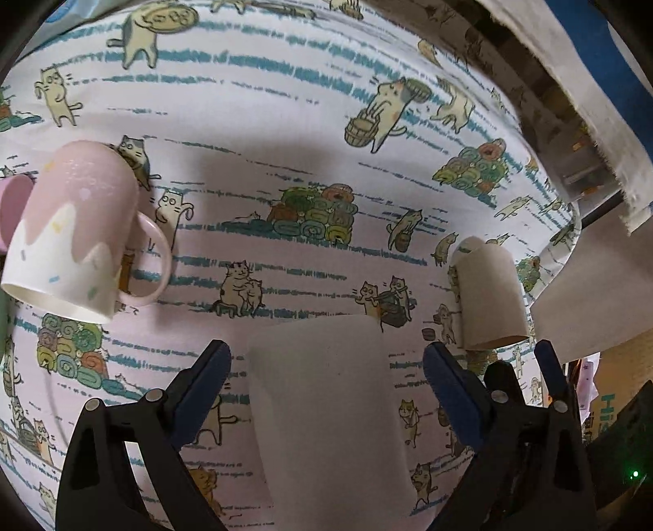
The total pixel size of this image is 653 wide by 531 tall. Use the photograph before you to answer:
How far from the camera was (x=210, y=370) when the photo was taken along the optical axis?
0.088 meters

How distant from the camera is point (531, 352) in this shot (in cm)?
29.6

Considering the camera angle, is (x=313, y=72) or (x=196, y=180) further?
(x=196, y=180)

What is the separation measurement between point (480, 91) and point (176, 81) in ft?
0.790

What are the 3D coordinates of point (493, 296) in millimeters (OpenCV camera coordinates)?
(165, 23, 206)

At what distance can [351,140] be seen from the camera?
0.433 feet

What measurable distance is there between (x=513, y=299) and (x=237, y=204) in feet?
0.885

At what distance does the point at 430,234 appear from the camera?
0.798 feet

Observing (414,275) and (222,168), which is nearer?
(222,168)

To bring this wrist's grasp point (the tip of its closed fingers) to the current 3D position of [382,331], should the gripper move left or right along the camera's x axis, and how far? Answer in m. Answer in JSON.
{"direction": "right", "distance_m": 0.047}

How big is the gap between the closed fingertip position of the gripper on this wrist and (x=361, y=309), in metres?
0.076

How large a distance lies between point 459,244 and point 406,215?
9.8cm

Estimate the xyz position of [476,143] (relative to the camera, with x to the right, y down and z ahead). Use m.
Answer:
(0.104, -0.089, 0.133)

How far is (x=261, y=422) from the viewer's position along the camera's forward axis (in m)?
0.133

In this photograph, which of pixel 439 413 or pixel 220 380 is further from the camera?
pixel 439 413

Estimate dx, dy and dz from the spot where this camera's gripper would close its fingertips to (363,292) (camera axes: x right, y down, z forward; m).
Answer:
(0.033, -0.019, 0.076)

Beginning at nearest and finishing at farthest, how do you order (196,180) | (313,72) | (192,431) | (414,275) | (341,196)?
(192,431)
(313,72)
(196,180)
(341,196)
(414,275)

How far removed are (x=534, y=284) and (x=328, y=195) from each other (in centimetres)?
40.3

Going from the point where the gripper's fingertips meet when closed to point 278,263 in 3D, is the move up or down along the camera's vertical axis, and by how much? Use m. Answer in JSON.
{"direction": "up", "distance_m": 0.042}

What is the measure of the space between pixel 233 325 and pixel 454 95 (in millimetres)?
198

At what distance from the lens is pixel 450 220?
0.227m

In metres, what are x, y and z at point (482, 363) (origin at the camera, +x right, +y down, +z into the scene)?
(0.183, 0.105, 0.237)

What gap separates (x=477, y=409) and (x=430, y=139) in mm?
147

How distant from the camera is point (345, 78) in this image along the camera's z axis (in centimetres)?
9.4

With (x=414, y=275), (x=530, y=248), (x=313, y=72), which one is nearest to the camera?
(x=313, y=72)

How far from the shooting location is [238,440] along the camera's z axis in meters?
0.127

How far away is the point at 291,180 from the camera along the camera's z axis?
16.5 centimetres
